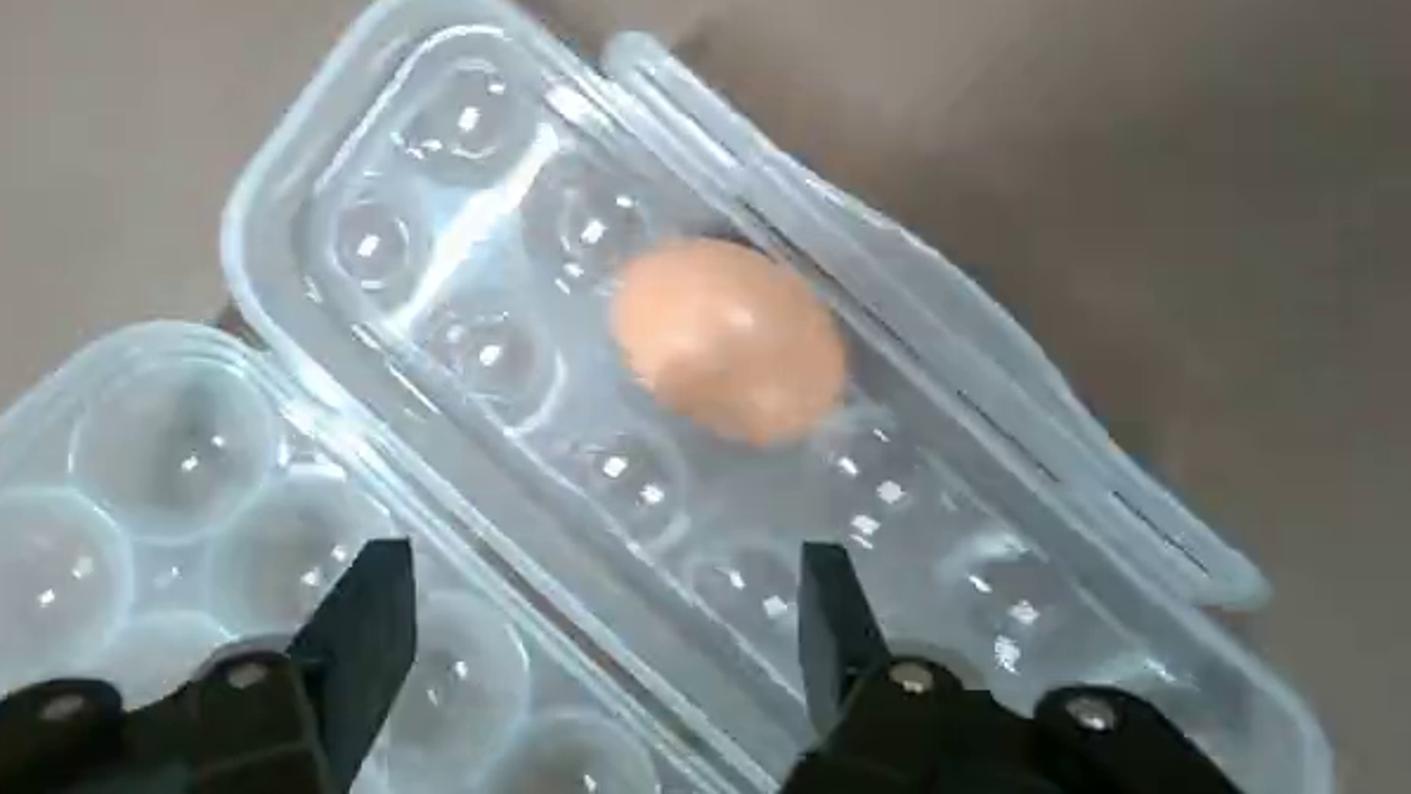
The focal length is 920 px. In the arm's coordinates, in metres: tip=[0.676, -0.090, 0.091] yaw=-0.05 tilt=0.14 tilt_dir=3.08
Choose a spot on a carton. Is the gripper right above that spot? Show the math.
Carton: pixel (490, 407)
Where the gripper would land: (681, 424)
Error right in the picture ≈ -0.053 m
Error up in the picture ≈ 0.003 m
Picture right, in the arm's axes = (cos(yaw), sin(yaw)) = (cos(-0.05), sin(-0.05)) = (0.999, -0.050)
Picture up, in the arm's axes = (-sin(yaw), cos(yaw)) = (0.050, 0.999)
Move = error right · picture right + error up · picture up = -0.053 · (0.999, -0.050) + 0.003 · (0.050, 0.999) = (-0.053, 0.006) m
New position = tip + move = (0.676, -0.090) + (-0.053, 0.006) = (0.623, -0.084) m
Distance to move = √((-0.053)² + 0.006²) = 0.053 m
Lined up (within 0.02 m)? 0.053 ≥ 0.02, so no
